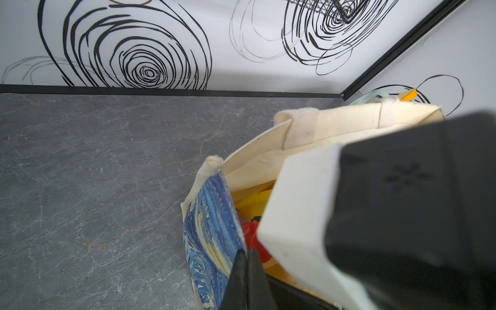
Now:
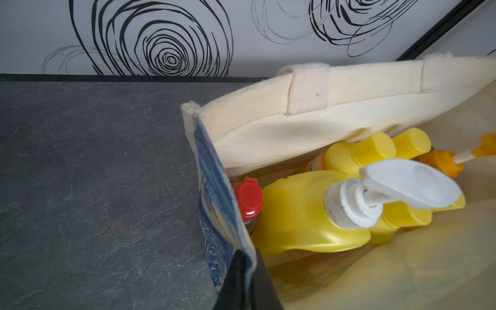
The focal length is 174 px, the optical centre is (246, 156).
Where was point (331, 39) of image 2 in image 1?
[301, 60]
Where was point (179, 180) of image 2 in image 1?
[158, 195]
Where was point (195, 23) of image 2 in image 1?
[174, 41]
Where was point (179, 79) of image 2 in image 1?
[158, 92]
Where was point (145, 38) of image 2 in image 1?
[121, 52]
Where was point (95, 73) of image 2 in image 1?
[65, 84]
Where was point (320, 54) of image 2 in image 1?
[293, 72]
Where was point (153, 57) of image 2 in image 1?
[130, 70]
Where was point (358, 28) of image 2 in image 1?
[324, 52]
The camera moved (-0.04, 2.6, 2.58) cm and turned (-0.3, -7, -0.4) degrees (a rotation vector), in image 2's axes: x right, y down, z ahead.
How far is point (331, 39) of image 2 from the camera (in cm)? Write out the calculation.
Match in image 1: (301, 60)
Lens distortion: small, but non-square pixels can throw off triangulation
Depth by eye ≈ 48.4 cm
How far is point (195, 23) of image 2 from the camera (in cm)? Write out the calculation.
Match in image 1: (174, 41)
Lens distortion: small, but non-square pixels can throw off triangulation
Depth by eye ≈ 36.9 cm
